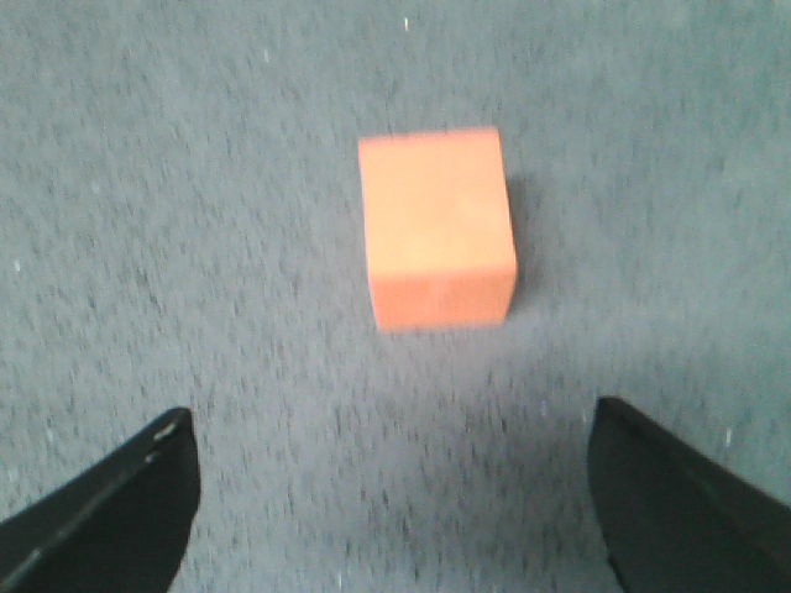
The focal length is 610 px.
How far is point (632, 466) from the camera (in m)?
0.096
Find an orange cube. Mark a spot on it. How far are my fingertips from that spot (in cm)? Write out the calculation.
Where the fingertips would meet: pixel (407, 449), depth ~ 11.7 cm
Orange cube: pixel (440, 252), depth ~ 23.6 cm
Ahead = object depth - fingertip depth = 23.6 - 11.7 = 11.9 cm
Right of the fingertips ~ 1.6 cm
Down from the fingertips ~ -4.3 cm
Total distance = sqrt(ahead**2 + right**2 + down**2) = sqrt(11.9**2 + 1.6**2 + (-4.3)**2) = 12.8 cm
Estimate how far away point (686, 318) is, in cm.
28.3
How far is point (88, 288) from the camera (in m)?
0.304
